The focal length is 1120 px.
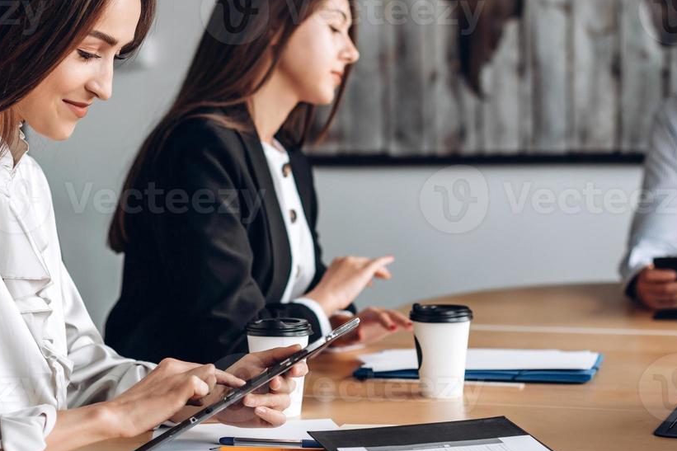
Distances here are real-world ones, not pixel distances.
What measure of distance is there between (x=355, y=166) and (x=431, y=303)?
165 centimetres

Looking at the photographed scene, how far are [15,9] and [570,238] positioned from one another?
2.64 m

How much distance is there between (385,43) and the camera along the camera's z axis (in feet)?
12.2

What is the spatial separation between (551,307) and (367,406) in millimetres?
1012

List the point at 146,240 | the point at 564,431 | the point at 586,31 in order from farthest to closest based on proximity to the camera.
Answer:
the point at 586,31 > the point at 146,240 > the point at 564,431

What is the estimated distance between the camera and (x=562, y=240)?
12.0 feet

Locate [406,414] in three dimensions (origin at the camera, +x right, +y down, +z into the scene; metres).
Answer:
(0.08, 0.23, 1.40)

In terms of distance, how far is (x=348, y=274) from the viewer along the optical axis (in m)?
2.07

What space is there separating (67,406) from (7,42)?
0.51 meters

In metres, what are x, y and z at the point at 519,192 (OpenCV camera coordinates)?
(0.58, -0.11, 3.66)

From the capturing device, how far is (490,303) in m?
2.44

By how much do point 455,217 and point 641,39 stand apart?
2.64 ft

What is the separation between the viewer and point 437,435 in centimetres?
121

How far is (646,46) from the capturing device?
3497mm

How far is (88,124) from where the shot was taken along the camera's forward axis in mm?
4106

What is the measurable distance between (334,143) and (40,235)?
7.80 feet

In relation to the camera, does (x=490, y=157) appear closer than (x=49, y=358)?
No

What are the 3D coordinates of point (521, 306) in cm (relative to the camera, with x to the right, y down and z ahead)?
(39, 17, 240)

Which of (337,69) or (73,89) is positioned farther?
(337,69)

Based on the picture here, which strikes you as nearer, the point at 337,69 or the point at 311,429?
the point at 311,429

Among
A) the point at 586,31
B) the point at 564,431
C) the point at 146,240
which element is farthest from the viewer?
the point at 586,31

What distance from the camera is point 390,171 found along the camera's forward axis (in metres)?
3.77

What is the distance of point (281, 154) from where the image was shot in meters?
2.41
